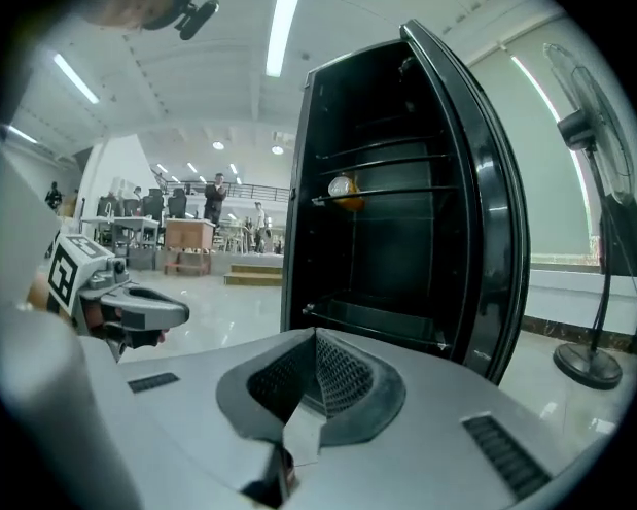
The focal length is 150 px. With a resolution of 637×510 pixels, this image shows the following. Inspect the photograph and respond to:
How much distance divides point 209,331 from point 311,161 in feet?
2.758

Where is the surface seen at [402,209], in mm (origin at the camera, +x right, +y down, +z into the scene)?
(289, -155, 483)

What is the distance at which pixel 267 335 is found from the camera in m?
0.683

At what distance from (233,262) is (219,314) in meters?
1.597

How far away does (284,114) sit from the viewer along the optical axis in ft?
7.260

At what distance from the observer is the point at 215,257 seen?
2.151 meters

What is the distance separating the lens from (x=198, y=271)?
1846 mm

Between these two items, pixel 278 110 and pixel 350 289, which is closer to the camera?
pixel 350 289

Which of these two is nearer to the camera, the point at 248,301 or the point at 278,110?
the point at 248,301

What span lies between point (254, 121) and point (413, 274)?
10.524 feet

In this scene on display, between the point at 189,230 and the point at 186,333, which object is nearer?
the point at 186,333

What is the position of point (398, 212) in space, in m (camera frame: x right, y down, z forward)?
(0.276, -0.145, 0.491)

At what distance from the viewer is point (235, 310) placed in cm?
93.3

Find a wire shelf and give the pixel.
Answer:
(400, 192)

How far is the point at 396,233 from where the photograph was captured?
1.628 ft

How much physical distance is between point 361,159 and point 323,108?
25.9cm

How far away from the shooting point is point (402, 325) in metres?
0.352

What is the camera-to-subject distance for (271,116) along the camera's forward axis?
2151mm
